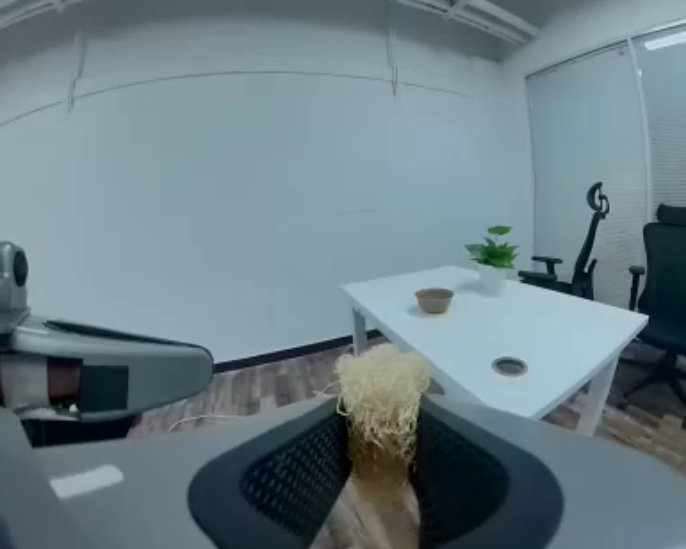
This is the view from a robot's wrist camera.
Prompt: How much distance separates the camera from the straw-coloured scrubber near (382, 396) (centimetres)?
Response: 8.9cm

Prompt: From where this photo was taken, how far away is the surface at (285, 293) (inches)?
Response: 77.4in

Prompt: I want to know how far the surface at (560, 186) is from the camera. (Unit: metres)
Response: 1.882m

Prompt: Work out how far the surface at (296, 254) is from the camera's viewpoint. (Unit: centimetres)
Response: 193.7cm

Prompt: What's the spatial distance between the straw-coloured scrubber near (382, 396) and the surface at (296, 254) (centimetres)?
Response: 188.9cm

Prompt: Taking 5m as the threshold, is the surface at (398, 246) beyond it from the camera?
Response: no

